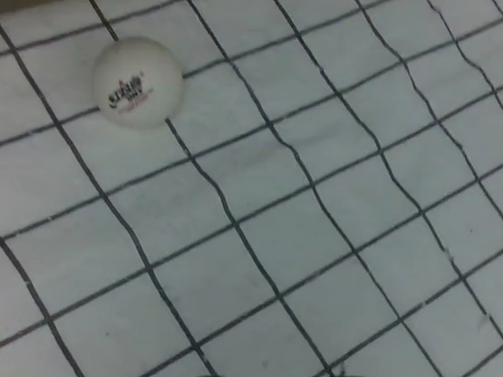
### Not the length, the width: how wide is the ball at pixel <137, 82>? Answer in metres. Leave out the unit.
0.040

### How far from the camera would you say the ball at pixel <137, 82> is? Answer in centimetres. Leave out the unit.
35.4

